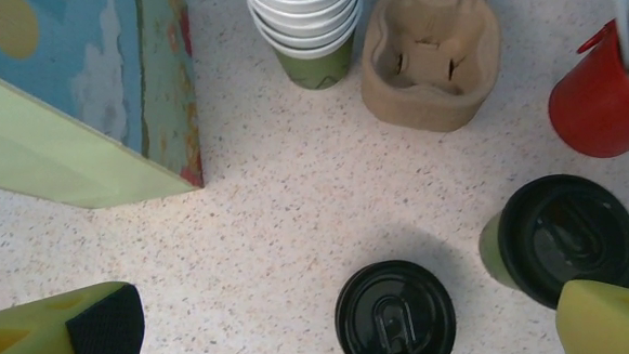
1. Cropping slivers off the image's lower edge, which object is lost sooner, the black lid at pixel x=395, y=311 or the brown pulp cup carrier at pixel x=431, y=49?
The black lid.
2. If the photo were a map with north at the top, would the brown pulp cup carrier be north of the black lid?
Yes.
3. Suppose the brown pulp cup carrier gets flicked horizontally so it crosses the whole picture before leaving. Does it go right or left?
Left.
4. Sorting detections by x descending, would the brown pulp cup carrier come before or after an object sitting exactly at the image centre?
Before.
